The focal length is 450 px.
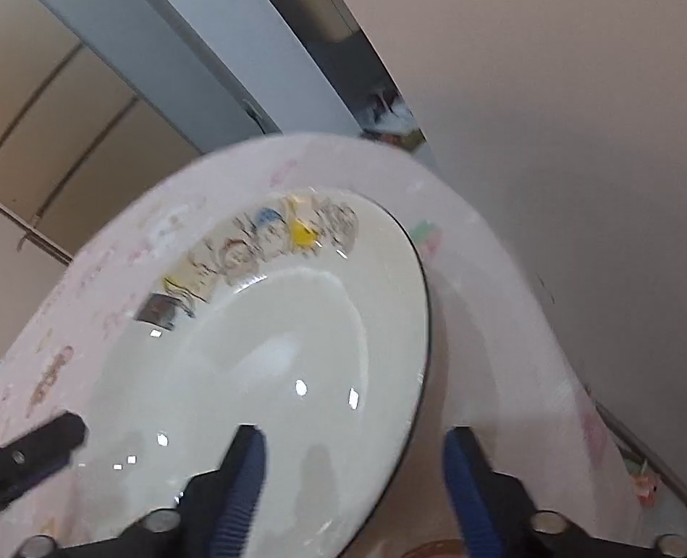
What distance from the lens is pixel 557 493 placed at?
0.113 meters

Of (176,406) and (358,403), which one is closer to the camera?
(358,403)

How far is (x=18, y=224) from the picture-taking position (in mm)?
1350

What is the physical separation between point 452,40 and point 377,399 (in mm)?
286

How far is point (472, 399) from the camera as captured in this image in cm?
14.7

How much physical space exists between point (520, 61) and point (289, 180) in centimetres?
18.2

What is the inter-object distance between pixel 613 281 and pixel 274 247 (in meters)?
0.329

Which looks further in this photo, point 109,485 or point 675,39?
point 109,485

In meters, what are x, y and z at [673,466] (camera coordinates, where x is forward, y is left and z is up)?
(0.519, -0.530, -0.286)

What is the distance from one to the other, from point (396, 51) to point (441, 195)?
0.262 meters

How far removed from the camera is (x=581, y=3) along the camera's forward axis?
0.590ft

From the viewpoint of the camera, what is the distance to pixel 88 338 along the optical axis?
14.00 inches

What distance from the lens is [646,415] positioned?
0.511 metres

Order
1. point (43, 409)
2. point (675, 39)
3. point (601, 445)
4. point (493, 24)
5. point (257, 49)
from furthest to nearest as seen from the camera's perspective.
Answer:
point (257, 49) > point (43, 409) > point (493, 24) > point (675, 39) > point (601, 445)

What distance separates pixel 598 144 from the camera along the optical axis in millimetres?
263

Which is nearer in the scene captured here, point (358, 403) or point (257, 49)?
point (358, 403)

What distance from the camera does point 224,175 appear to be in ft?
1.232

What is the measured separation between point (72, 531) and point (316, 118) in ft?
4.845

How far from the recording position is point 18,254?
1.517 meters

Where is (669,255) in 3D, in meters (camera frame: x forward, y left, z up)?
(0.270, -0.245, 0.024)

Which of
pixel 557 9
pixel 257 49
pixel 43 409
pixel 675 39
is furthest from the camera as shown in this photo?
pixel 257 49

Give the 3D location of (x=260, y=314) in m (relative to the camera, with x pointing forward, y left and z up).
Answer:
(0.235, 0.045, -0.019)

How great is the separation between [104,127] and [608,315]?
129.6cm
